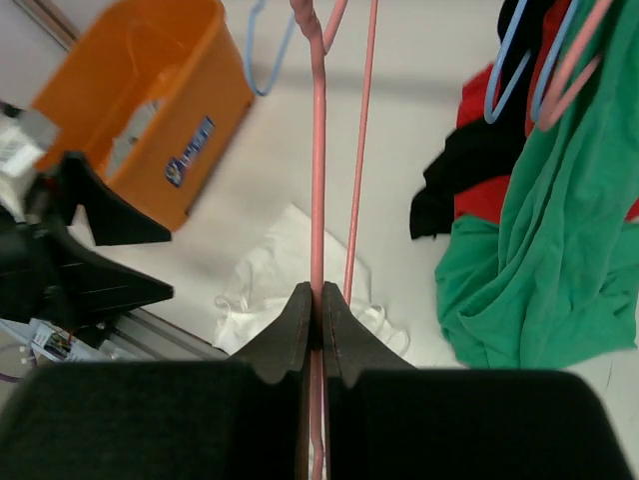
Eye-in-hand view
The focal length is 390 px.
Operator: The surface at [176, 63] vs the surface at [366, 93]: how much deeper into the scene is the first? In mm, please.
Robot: 142 mm, approximately.
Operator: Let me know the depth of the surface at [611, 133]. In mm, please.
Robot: That's 206 mm.
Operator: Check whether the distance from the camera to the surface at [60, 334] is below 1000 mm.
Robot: Yes
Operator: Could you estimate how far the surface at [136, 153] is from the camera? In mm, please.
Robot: Roughly 497 mm from the viewpoint.
